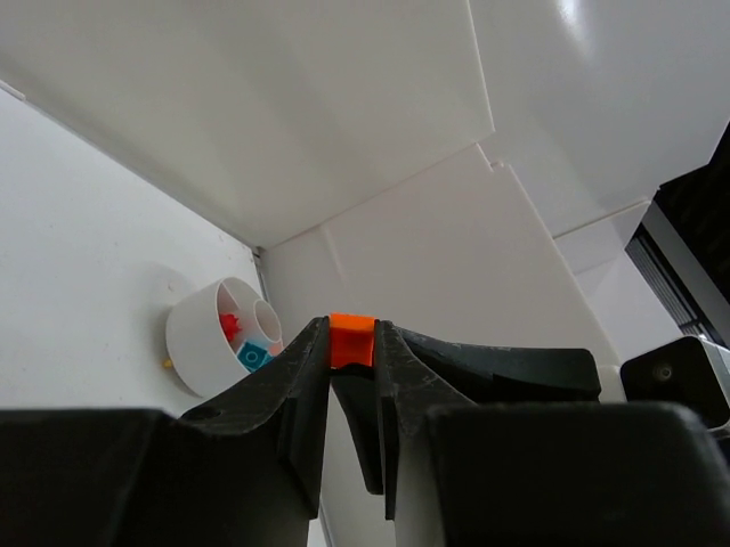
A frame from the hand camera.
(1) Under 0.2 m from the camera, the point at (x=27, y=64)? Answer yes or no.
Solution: no
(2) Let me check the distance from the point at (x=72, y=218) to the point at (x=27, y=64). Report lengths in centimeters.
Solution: 18.7 cm
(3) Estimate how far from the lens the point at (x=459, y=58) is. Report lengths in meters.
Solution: 0.712 m
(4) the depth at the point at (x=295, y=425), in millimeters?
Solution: 81 mm
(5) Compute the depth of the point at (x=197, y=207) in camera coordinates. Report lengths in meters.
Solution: 0.808 m
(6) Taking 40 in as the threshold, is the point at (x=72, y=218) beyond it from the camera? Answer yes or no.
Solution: no
